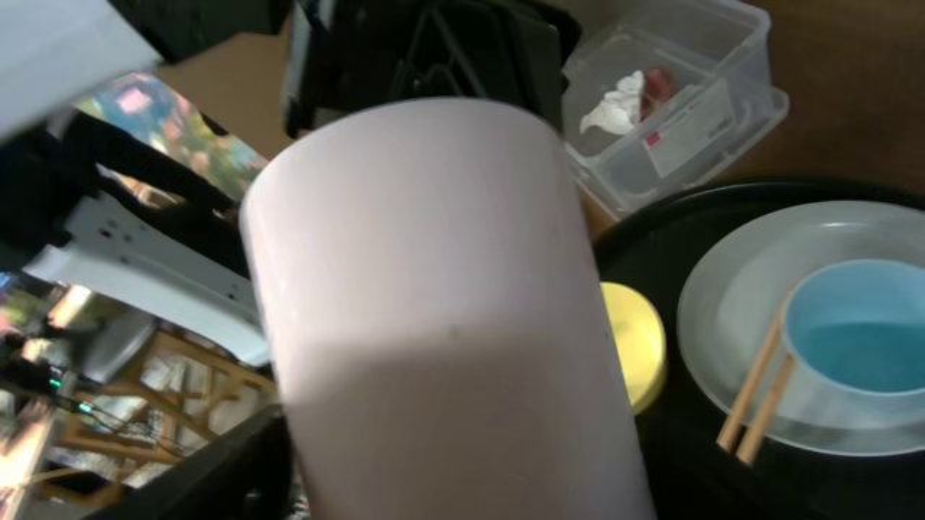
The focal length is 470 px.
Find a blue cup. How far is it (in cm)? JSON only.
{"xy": [856, 309], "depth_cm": 27.9}
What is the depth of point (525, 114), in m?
0.088
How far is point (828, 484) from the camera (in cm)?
28.9
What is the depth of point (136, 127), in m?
2.099
